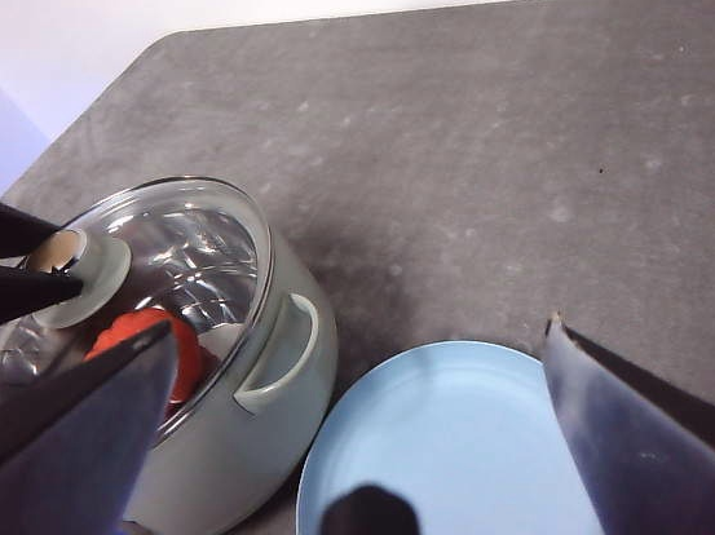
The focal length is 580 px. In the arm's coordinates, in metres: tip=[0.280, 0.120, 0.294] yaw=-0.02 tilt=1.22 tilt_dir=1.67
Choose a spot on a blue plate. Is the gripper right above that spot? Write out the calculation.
Blue plate: at (449, 425)
Going straight down, the gripper lands: below the picture
Offset right in the picture: about -0.015 m
Offset up in the picture: about 0.121 m
Picture right, in the arm's axes = (cos(yaw), sin(yaw)) = (cos(-0.02), sin(-0.02)) = (1.000, -0.020)
Picture up, in the arm's axes = (-sin(yaw), cos(yaw)) = (0.020, 1.000)
Move = offset right * picture right + offset up * picture up = -0.015 * (1.000, -0.020) + 0.121 * (0.020, 1.000) = (-0.013, 0.121) m
Target = tip + move = (0.280, 0.120) + (-0.013, 0.121) = (0.267, 0.241) m
Length of the move = sqrt((-0.013)^2 + 0.121^2) = 0.122 m
Lined up (within 0.02 m)? 0.122 >= 0.02, so no
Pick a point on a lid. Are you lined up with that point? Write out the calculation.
Lid: at (190, 237)
Going straight down, the gripper lands: below the picture
Offset right in the picture: about -0.197 m
Offset up in the picture: about 0.263 m
Picture right, in the arm's axes = (cos(yaw), sin(yaw)) = (cos(-0.02), sin(-0.02)) = (1.000, -0.020)
Picture up, in the arm's axes = (-sin(yaw), cos(yaw)) = (0.020, 1.000)
Move = offset right * picture right + offset up * picture up = -0.197 * (1.000, -0.020) + 0.263 * (0.020, 1.000) = (-0.192, 0.267) m
Target = tip + move = (0.280, 0.120) + (-0.192, 0.267) = (0.088, 0.387) m
Length of the move = sqrt((-0.192)^2 + 0.267^2) = 0.329 m
Lined up (within 0.02 m)? 0.329 >= 0.02, so no
